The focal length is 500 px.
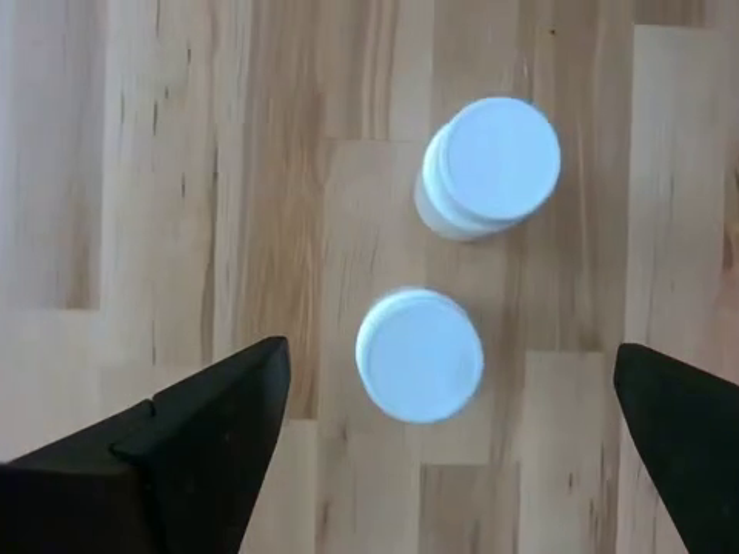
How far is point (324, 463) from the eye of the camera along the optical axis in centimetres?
21.3

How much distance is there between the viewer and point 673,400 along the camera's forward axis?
0.271 feet

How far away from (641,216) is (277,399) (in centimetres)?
18.2

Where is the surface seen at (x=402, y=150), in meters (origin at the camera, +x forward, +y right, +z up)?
(0.212, 0.015, 0.054)

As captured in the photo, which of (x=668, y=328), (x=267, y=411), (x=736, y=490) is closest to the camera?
(x=736, y=490)

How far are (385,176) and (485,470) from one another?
133mm

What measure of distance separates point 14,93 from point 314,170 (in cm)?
12.7

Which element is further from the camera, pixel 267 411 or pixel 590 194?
pixel 590 194

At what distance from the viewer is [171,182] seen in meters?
0.216

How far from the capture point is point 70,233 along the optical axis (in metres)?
0.217

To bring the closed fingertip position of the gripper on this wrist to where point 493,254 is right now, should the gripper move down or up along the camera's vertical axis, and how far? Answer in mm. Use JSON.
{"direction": "up", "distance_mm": 30}

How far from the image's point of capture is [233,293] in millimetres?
215

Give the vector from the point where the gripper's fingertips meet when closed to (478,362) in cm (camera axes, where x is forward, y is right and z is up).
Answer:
(3.3, 1.1, -0.4)

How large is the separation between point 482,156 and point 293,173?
0.098 metres

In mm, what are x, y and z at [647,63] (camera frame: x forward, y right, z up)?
(208, 122, 94)

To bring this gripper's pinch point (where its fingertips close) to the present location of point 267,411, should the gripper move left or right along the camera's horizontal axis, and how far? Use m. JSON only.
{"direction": "left", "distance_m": 0.039}

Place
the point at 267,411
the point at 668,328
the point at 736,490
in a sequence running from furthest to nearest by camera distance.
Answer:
the point at 668,328 → the point at 267,411 → the point at 736,490

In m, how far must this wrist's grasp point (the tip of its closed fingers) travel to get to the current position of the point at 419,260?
0.107

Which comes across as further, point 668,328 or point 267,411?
point 668,328

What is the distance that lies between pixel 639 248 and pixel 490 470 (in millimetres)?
117

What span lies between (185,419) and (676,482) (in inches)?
3.21

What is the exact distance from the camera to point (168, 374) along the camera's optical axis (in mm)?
215

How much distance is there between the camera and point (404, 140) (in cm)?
21.2

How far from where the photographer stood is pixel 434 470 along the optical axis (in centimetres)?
21.1

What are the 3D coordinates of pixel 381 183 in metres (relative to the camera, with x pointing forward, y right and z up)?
(0.213, 0.005, 0.039)

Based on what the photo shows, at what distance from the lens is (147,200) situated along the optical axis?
216 mm

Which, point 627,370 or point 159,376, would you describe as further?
point 159,376
